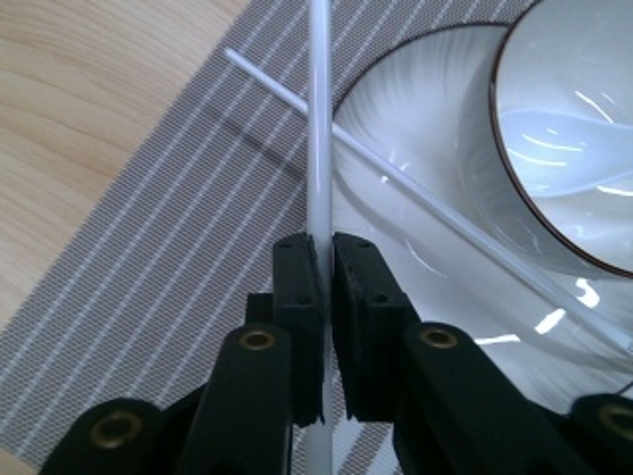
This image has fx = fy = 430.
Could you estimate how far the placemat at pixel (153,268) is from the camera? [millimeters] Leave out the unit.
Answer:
198
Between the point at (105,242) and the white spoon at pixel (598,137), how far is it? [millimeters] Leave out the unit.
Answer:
225
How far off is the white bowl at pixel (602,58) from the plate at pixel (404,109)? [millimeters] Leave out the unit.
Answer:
83
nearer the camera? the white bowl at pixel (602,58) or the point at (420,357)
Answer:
point at (420,357)
